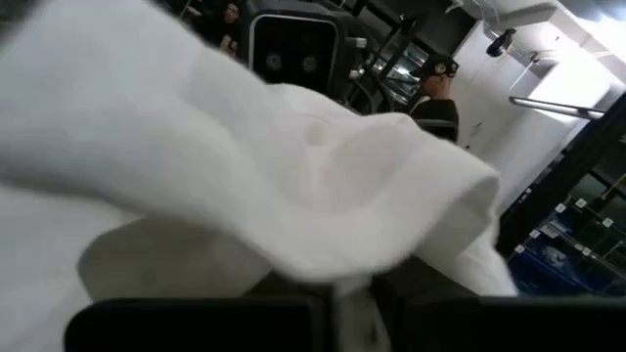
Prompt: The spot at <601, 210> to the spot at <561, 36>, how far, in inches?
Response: 94.6 in

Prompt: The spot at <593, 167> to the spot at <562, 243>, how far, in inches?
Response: 186.0 in

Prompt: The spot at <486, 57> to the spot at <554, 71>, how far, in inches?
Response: 29.1 in

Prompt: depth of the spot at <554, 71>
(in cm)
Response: 344.4 cm

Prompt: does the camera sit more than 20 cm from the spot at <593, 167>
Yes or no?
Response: yes

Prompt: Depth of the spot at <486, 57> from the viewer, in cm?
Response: 386.2 cm

